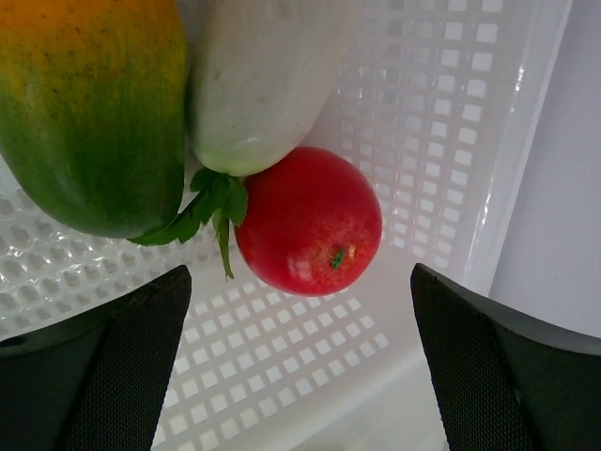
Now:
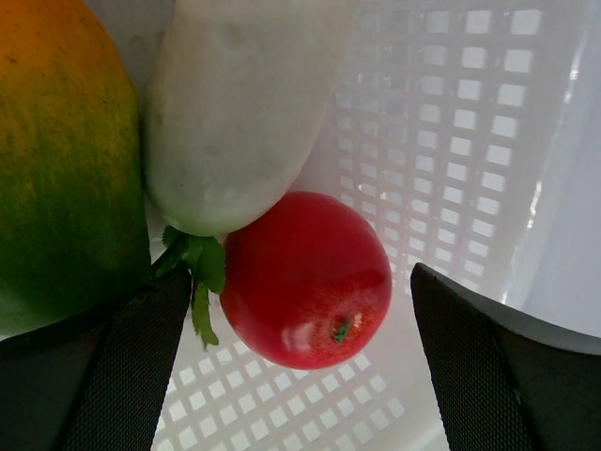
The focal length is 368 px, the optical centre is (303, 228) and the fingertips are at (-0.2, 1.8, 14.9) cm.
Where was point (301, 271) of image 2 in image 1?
[307, 203]
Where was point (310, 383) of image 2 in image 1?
[307, 319]
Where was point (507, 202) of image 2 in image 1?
[473, 175]
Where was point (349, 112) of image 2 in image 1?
[352, 100]
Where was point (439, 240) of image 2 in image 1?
[421, 207]
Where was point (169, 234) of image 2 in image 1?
[199, 178]
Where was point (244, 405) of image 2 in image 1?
[250, 333]
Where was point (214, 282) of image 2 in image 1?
[237, 213]
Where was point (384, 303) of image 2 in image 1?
[375, 240]
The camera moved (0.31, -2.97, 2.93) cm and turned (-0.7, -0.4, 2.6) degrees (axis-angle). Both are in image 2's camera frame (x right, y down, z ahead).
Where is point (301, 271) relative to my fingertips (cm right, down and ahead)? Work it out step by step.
Same point in image 1: (307, 203)
Lens distortion: small
Corrected for the turn = (307, 203) rotated by (0.7, 0.4, -2.6) degrees = (308, 198)
Disparity in y = 198 − 271 = -73 px
Pixels from centre = 198 − 228 = -30 px
Depth = (focal length × move down − pixels from centre × move ahead) / disparity = (368 × (-2.97) − (-30) × 2.93) / (-73) = (-1092.96 − (-87.9)) / (-73) = -1005.06 / (-73) = 13.8 cm
Right of the camera = (x − centre x) × depth / focal length = (301 − 303) × 13.8 / 368 = -0.1 cm
Down from the camera = (y − centre y) × depth / focal length = (271 − 228) × 13.8 / 368 = 1.6 cm
From the fingertips = (right, down, depth) − fingertips = (-0.1, 1.6, 13.8) − (-0.2, 1.8, 14.9) = (0.1, -0.2, -1.1) cm
Would closing now pinch that exact spot? maybe
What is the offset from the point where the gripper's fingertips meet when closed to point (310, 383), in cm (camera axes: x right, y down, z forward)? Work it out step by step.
Same point in image 1: (307, 319)
Lens distortion: small
Corrected for the turn = (307, 319) rotated by (0.7, 0.4, -2.6) degrees = (314, 314)
Disparity in y = 314 − 383 = -69 px
Pixels from centre = 314 − 228 = 86 px
Depth = (focal length × move down − pixels from centre × move ahead) / disparity = (368 × (-2.97) − 86 × 2.93) / (-69) = (-1092.96 − 251.98) / (-69) = -1344.94 / (-69) = 19.5 cm
Right of the camera = (x − centre x) × depth / focal length = (310 − 303) × 19.5 / 368 = 0.4 cm
Down from the camera = (y − centre y) × depth / focal length = (383 − 228) × 19.5 / 368 = 8.2 cm
From the fingertips = (right, down, depth) − fingertips = (0.4, 8.2, 19.5) − (-0.2, 1.8, 14.9) = (0.6, 6.4, 4.6) cm
Would closing now pinch that exact spot? no
